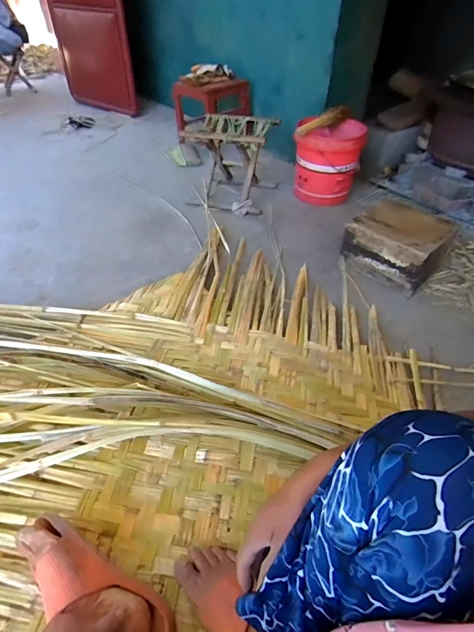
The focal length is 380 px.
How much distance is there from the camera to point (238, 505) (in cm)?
66.8

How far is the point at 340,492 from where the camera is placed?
1.065ft

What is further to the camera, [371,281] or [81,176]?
[81,176]

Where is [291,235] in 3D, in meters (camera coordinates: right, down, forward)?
(0.197, -0.291, 1.368)

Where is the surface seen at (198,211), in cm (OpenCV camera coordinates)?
(-15.2, -41.9, 152.0)

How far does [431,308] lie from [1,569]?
44.49 inches

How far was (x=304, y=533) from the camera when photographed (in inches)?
14.60

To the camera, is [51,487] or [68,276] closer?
[51,487]

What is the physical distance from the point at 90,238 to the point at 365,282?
1.023 m

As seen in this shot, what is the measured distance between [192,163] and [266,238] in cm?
84.8

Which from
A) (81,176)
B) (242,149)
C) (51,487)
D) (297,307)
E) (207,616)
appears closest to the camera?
(207,616)

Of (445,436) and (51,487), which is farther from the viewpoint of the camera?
(51,487)

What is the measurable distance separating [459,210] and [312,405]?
116.7 cm

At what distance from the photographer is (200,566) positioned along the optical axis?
0.565m

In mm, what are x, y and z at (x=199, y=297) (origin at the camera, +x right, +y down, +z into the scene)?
(-106, -51, 1069)

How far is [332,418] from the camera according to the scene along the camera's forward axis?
78.9cm

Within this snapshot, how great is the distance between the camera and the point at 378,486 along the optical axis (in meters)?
0.284

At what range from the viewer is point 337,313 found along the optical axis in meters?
1.042

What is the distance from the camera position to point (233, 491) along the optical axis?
0.685 meters

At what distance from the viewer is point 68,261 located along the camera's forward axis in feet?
4.026

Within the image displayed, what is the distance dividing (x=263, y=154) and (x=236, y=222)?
2.631 ft

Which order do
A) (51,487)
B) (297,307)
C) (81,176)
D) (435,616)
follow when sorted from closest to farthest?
(435,616) → (51,487) → (297,307) → (81,176)

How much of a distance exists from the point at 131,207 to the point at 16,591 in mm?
1319
